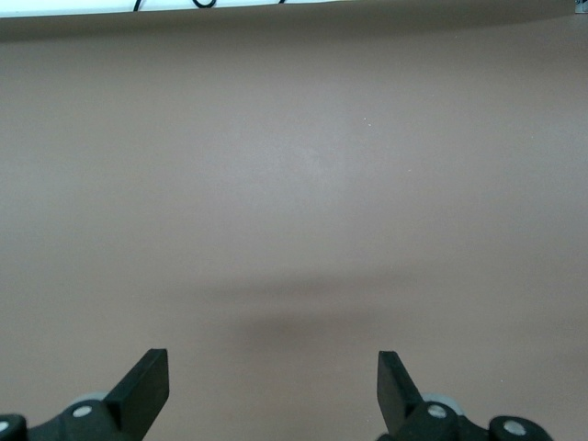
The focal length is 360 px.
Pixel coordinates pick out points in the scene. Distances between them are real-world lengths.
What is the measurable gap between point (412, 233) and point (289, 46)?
35.0 centimetres

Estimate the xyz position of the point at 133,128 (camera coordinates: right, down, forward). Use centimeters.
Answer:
(-25.6, -15.3, 55.7)

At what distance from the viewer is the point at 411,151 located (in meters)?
0.553

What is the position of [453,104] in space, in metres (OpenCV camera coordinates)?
(0.243, -0.188, 0.550)

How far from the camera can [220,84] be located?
0.554 m

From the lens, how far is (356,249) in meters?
0.561

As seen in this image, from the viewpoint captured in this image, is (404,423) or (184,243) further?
(184,243)

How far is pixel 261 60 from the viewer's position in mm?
554

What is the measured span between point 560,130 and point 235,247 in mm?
538

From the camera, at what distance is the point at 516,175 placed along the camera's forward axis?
55.3 cm

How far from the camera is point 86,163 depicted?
0.560m

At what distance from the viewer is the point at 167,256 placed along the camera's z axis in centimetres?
56.4

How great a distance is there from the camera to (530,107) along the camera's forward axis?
21.61 inches

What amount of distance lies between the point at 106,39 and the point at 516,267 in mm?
740

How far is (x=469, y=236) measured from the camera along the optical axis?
55.8cm

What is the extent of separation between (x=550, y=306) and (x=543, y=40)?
0.414 metres

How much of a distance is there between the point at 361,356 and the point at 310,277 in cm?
15.6

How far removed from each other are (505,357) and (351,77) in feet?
1.667

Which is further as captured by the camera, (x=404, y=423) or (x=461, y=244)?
(x=461, y=244)

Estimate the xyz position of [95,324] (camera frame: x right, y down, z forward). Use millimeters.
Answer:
(-324, 160, 570)
